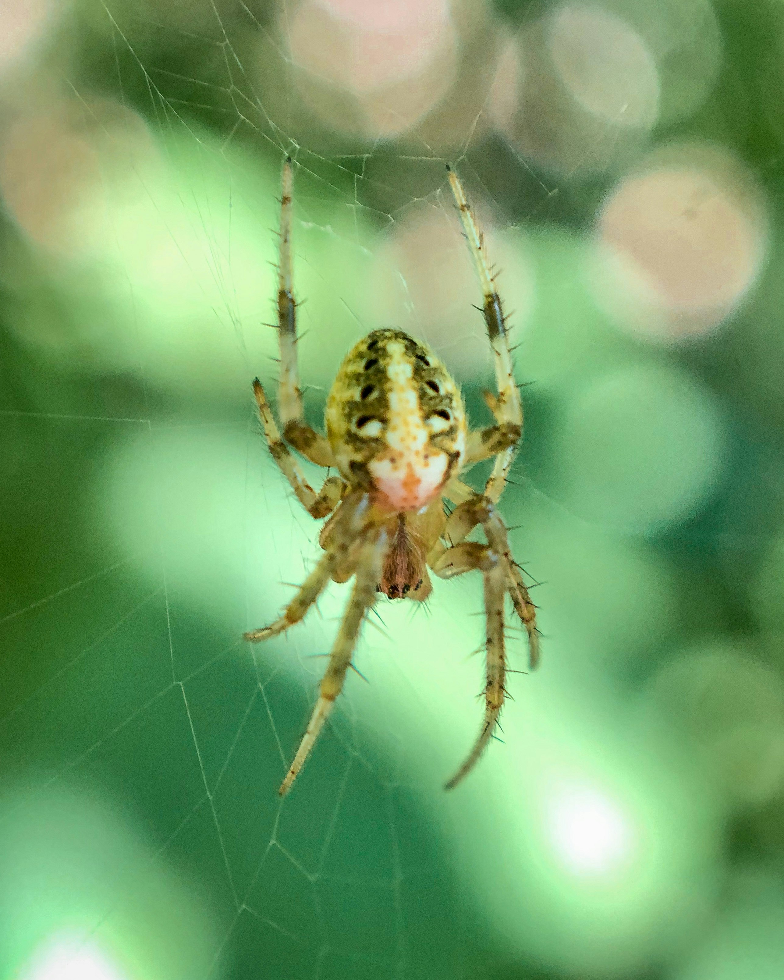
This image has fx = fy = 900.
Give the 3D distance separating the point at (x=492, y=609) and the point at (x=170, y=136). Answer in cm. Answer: It comes to 3 cm.
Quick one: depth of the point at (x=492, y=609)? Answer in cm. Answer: 3 cm, roughly.
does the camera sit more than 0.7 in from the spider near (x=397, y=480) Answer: yes
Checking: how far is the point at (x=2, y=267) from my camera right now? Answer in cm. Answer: I'd estimate 4 cm.
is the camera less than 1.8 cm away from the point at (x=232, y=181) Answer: no
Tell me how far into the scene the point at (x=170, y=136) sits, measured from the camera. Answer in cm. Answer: I'd say 4 cm.
